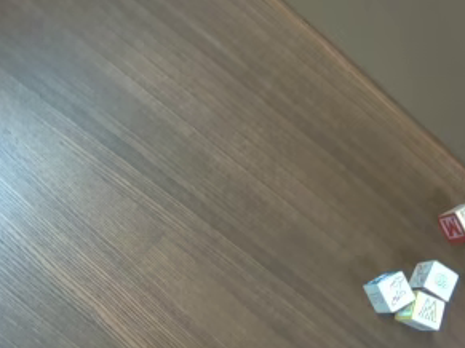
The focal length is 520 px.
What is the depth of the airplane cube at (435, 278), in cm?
48.5
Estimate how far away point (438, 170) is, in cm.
56.6
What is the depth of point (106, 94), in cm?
50.6
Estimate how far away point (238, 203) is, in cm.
50.9
